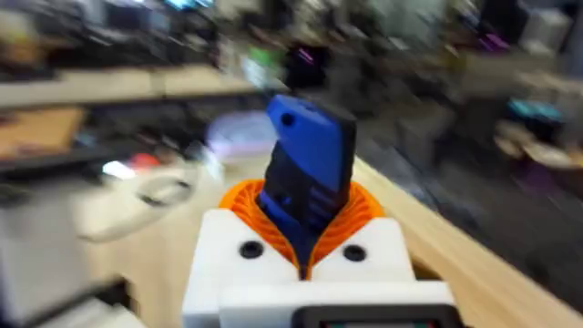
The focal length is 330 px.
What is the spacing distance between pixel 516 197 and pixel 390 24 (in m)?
2.898

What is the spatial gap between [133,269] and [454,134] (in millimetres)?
1594

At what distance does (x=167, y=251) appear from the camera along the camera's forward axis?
0.598m

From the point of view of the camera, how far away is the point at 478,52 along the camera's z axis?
4.182 m

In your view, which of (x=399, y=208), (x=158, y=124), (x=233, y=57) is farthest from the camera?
(x=158, y=124)

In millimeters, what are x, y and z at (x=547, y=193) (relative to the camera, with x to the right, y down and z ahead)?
(1991, 272, 2624)

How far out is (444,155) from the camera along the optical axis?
1.728m

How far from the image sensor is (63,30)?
358.5 cm

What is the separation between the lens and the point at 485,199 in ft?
8.107

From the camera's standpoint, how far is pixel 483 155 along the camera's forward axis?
2949 mm

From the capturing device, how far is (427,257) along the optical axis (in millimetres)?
612

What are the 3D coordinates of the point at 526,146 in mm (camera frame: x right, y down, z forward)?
(1944, -109, 2806)

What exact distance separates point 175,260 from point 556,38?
4.587 m

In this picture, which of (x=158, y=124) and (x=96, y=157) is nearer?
(x=96, y=157)

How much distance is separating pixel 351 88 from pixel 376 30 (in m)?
0.994

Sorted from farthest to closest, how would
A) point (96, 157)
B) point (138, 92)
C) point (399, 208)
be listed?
point (138, 92) → point (399, 208) → point (96, 157)

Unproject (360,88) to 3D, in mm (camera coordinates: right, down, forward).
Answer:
(852, -927, 4389)

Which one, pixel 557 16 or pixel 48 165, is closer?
pixel 48 165

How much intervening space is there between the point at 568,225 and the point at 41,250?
284.7cm

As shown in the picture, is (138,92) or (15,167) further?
(138,92)

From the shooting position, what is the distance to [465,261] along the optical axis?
60.6cm

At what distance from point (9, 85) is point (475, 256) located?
7.863 ft

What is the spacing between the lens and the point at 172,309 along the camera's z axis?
487 mm
